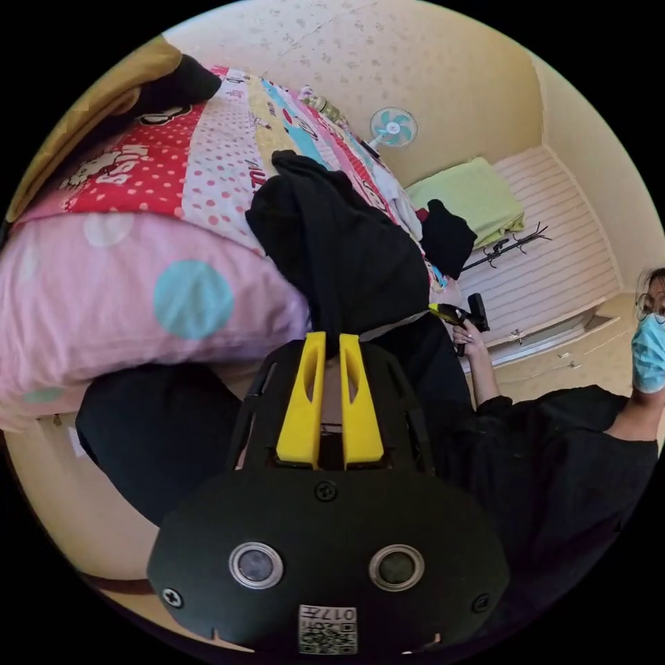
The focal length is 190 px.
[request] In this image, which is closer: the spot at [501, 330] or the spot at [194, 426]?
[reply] the spot at [194, 426]
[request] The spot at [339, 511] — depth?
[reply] 4.1 centimetres
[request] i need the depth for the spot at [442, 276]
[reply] 86.7 centimetres
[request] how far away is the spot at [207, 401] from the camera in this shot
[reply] 16.3 centimetres
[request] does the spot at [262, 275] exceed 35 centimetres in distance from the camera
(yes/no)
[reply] no
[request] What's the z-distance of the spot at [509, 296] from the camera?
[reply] 178.8 centimetres
